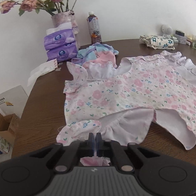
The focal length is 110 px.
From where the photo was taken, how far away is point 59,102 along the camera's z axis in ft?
0.889

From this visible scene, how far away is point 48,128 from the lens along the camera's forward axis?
21.5 cm

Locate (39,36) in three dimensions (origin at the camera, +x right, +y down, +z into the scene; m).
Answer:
(-0.366, -0.401, 0.563)

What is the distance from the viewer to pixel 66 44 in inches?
17.29

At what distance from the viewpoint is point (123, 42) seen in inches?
23.60

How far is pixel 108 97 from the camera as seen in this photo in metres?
0.246

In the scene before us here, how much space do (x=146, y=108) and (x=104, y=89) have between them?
112mm

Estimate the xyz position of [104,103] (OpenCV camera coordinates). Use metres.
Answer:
(0.013, 0.012, 0.236)

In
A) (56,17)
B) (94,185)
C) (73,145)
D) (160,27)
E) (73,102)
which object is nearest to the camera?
(94,185)

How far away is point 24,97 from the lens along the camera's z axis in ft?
2.729

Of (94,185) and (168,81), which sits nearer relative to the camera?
(94,185)

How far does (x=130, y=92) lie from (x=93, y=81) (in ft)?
0.339

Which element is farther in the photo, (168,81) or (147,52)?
(147,52)

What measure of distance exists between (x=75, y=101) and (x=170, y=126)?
0.207 meters

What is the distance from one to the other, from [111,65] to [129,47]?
27.8 cm

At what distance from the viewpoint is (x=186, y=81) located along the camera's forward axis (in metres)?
0.258

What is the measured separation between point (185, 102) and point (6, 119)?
142.1 centimetres

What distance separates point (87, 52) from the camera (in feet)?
1.399

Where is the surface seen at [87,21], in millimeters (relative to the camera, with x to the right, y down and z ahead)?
(-54, -438, 530)

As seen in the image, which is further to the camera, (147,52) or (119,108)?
(147,52)

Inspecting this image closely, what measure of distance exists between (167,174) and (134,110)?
0.525ft

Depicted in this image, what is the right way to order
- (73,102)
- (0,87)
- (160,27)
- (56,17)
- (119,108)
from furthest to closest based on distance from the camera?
1. (0,87)
2. (160,27)
3. (56,17)
4. (73,102)
5. (119,108)

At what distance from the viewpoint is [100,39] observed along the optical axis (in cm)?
60.4
